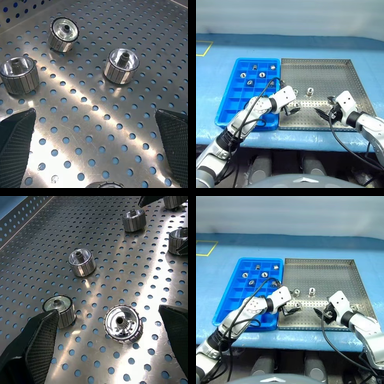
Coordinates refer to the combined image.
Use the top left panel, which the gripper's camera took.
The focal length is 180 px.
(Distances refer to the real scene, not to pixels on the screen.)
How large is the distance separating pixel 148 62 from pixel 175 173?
189 mm

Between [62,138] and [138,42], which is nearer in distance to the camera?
[62,138]

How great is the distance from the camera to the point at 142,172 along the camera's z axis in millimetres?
170

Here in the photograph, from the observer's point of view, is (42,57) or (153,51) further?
(153,51)

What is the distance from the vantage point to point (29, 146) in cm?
8.9

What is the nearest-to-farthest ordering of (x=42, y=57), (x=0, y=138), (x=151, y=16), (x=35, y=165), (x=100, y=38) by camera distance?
(x=0, y=138) < (x=35, y=165) < (x=42, y=57) < (x=100, y=38) < (x=151, y=16)

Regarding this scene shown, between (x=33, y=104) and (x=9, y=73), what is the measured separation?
0.040 m

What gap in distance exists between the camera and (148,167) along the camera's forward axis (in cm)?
17.4

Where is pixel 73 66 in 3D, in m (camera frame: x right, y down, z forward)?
(-0.025, -0.034, 0.221)

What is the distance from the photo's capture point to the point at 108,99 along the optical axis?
20.6cm

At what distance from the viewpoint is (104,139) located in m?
0.179

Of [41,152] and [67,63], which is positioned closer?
[41,152]

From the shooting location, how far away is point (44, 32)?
245 mm

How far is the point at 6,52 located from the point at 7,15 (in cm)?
5.1

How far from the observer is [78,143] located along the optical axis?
0.171 meters

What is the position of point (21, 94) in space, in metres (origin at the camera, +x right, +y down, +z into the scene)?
(-0.079, 0.001, 0.185)

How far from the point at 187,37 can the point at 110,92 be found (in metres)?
0.181

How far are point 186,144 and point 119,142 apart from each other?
0.349ft

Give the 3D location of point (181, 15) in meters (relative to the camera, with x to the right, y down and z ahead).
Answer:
(0.155, -0.141, 0.332)

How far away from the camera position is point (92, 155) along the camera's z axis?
16.8 centimetres

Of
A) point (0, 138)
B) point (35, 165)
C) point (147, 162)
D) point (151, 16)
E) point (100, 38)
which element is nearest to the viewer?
point (0, 138)

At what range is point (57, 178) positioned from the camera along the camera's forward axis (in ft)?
0.496

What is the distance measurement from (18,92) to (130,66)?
0.417 ft
